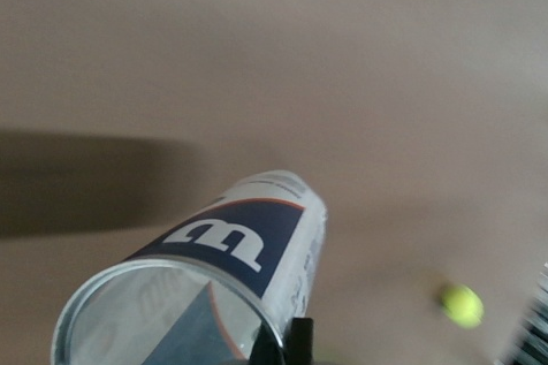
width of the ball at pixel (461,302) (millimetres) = 67
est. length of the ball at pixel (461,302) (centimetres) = 9.5
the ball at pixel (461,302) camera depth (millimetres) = 821
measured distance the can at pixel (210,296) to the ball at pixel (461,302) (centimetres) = 71.0
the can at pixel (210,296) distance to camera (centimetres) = 20.6
